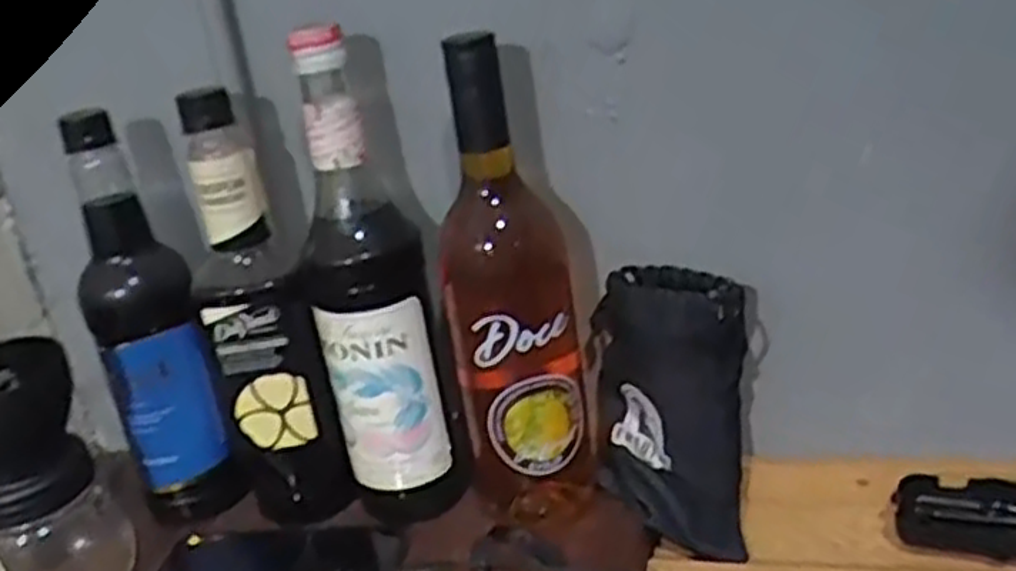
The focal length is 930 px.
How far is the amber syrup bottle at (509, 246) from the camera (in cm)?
55.1
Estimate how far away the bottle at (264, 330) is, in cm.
58.3
